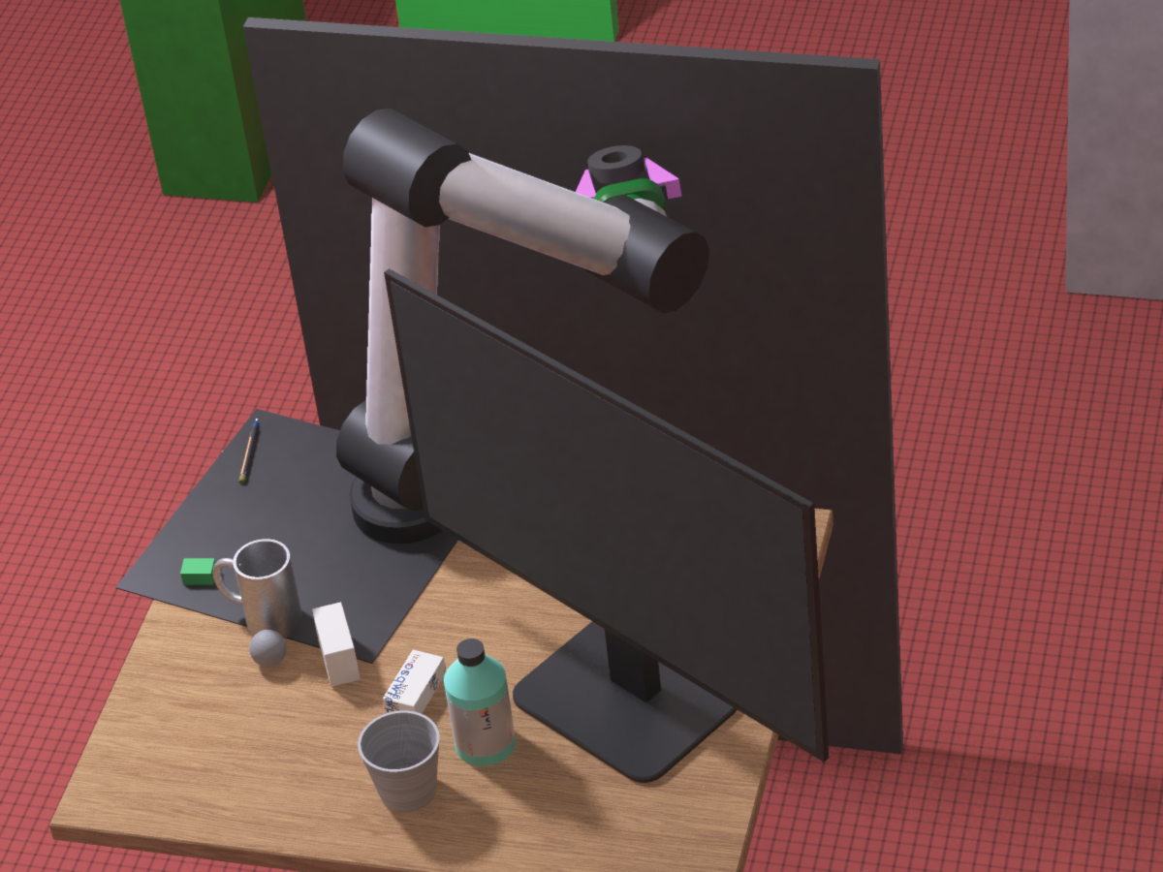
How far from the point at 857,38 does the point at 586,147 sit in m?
2.000

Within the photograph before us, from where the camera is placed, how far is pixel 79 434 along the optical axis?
5296 mm

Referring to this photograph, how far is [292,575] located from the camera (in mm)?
3756

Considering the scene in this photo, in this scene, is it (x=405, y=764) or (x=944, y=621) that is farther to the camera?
(x=944, y=621)

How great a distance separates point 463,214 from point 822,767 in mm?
1293

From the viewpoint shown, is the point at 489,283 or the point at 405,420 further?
the point at 489,283

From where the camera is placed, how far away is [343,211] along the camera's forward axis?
4.178 m

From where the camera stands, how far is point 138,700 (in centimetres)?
374.0

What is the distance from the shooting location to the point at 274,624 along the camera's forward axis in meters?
3.771

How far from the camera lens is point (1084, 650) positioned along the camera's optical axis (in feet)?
15.562

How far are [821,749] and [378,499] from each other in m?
0.727

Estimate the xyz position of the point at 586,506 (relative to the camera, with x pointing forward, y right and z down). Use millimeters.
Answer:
(3485, 6, 75)

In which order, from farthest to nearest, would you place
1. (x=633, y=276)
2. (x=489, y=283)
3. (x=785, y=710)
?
(x=489, y=283) > (x=633, y=276) > (x=785, y=710)

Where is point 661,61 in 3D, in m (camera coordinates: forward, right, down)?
(3.896, 0.095, -0.447)

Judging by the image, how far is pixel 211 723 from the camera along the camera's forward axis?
370.3 cm

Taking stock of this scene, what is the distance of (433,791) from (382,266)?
1.957 ft

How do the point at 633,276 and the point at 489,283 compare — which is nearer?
the point at 633,276

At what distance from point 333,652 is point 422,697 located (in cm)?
11.3

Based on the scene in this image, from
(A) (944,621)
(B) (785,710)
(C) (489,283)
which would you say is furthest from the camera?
(A) (944,621)

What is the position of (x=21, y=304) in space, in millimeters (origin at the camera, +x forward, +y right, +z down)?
(5559, -953, -224)

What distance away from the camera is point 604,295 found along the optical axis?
4.169 meters

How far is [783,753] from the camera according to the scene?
15.248 ft

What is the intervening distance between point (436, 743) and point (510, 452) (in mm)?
325
